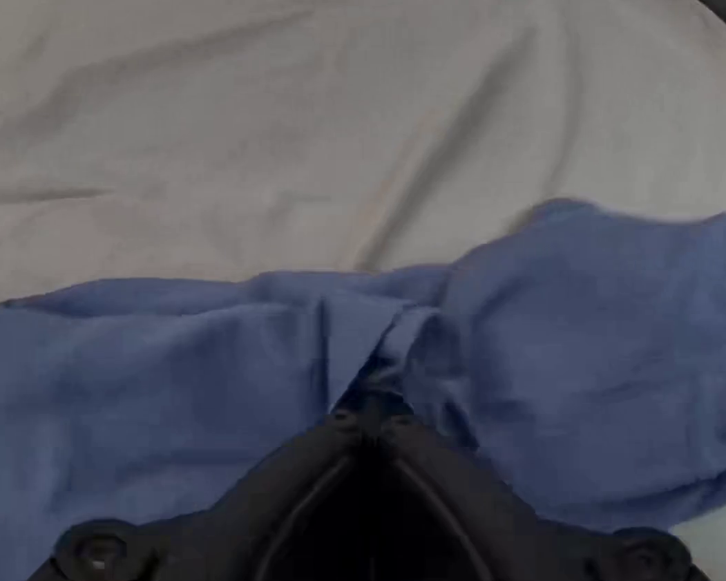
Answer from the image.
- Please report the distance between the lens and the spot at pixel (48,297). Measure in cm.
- From the viewpoint of this photo, the spot at pixel (48,297) is 13.9 cm away.
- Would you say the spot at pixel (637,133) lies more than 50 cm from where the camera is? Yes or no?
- No.
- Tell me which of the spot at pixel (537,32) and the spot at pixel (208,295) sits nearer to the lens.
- Of the spot at pixel (537,32) and the spot at pixel (208,295), the shallower in depth is the spot at pixel (208,295).
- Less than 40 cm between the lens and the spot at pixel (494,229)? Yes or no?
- Yes.
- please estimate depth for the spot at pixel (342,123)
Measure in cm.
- The distance between the camera and the spot at pixel (342,123) comes out to 19.2 cm.
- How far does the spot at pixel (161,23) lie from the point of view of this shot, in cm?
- From the viewpoint of this photo, the spot at pixel (161,23) is 22.9 cm away.
